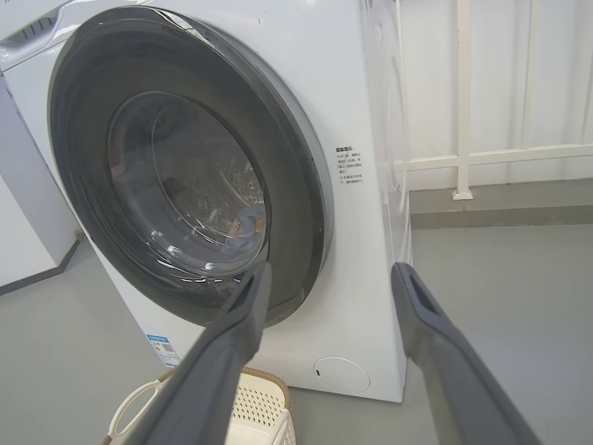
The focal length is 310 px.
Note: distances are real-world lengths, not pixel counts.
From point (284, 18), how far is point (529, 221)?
101.0cm

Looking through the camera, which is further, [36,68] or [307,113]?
[36,68]

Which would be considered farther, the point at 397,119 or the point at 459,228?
the point at 459,228

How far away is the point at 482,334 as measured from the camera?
0.59 metres

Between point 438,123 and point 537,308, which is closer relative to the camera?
point 537,308

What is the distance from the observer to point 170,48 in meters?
0.33

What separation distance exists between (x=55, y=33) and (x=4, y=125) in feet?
4.41

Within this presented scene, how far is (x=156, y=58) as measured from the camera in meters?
0.35

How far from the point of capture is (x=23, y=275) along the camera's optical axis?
4.551 feet

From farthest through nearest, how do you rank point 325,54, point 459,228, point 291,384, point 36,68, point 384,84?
point 459,228 → point 291,384 → point 36,68 → point 384,84 → point 325,54

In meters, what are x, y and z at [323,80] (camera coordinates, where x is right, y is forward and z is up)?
(0.031, 0.323, 0.155)

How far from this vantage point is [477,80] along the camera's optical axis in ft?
2.82

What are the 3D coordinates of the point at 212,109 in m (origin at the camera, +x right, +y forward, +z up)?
(-0.100, 0.371, 0.137)

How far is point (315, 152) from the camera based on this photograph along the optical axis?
1.109 feet

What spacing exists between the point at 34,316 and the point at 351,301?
129.0 cm

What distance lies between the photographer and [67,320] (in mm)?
1082

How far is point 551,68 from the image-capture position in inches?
30.88

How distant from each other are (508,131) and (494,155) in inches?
3.27

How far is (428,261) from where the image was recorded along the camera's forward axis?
2.825 feet

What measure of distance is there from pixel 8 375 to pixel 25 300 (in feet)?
1.73

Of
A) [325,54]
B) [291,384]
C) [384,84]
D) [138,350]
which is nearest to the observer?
[325,54]

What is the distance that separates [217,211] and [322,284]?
9.62 inches

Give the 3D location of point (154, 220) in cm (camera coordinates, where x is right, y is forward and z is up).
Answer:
(-24.8, 54.9, 0.3)
